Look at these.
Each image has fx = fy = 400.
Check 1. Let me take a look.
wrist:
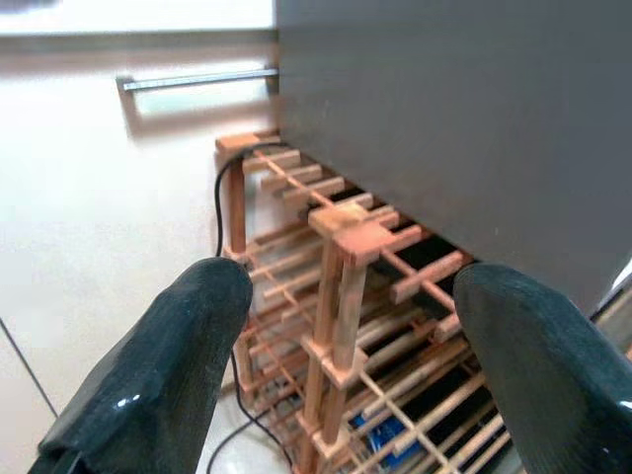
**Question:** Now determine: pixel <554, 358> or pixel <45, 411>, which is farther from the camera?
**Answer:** pixel <45, 411>

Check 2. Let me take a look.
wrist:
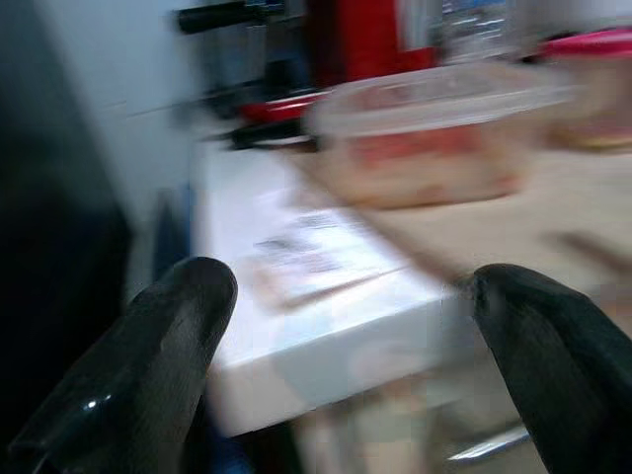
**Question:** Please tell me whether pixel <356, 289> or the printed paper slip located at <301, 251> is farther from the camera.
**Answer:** the printed paper slip located at <301, 251>

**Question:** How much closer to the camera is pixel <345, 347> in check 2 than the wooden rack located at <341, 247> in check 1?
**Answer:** 9.0 inches

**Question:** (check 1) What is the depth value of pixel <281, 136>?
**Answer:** ~21.6 inches

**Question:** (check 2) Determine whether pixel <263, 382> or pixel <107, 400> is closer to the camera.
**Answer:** pixel <107, 400>

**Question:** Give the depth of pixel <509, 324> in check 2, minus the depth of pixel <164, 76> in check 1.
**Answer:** -14.6 inches

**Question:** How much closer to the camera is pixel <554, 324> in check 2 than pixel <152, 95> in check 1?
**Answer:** 15.3 inches

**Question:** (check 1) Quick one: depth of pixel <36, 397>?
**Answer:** ~23.2 inches

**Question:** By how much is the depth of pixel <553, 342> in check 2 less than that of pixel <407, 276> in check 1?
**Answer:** 11.0 inches

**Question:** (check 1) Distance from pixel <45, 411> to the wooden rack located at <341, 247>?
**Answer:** ~21.9 inches

